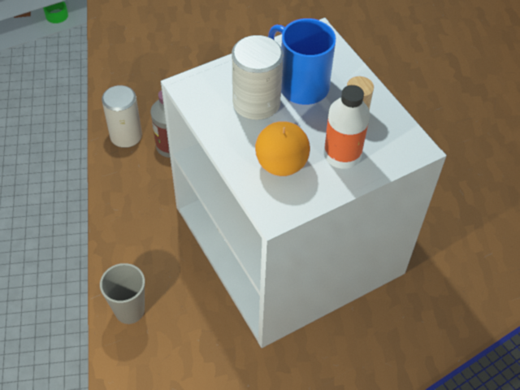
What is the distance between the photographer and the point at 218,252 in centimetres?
143.4

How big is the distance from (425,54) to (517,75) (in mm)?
210

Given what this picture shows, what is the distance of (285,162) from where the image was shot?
106.1cm

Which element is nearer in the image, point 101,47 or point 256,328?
point 256,328

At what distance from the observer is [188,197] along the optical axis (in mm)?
1475

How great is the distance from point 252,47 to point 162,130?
0.449 metres

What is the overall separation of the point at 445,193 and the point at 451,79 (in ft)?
1.041

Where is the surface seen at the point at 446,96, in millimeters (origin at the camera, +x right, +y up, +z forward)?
(408, 216, 1685)

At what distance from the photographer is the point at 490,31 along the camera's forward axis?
180.6 cm

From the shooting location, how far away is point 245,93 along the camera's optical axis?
44.22 inches

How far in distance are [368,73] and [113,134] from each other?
57.6 centimetres

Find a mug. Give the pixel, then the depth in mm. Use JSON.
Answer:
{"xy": [302, 70], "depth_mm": 1129}

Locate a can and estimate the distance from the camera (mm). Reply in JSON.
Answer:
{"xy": [257, 77], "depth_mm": 1090}

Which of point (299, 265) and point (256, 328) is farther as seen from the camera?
point (256, 328)

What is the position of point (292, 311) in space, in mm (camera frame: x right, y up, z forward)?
(55, -195, 1287)

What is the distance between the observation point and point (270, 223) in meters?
1.064

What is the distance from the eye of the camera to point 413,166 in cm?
112.5

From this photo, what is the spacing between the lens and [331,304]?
1.353 meters

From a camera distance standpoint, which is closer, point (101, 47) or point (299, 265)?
point (299, 265)
